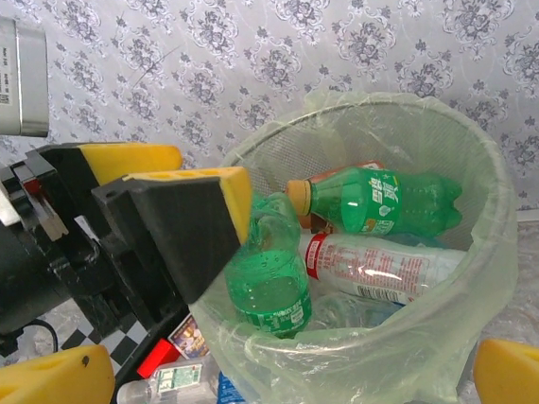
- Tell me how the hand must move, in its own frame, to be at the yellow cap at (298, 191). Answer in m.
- right: 0.007 meters, down: 0.039 meters, forward: 0.224 meters
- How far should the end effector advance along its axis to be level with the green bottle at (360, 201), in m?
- ~0.218 meters
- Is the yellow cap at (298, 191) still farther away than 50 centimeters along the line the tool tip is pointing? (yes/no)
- no
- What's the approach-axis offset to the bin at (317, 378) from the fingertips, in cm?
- ~8.5 centimeters
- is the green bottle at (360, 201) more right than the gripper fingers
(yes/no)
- yes
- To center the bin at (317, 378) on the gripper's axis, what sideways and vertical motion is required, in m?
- right: 0.015 meters, down: 0.103 meters
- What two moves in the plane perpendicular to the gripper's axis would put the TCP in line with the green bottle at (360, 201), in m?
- right: 0.059 meters, down: 0.045 meters
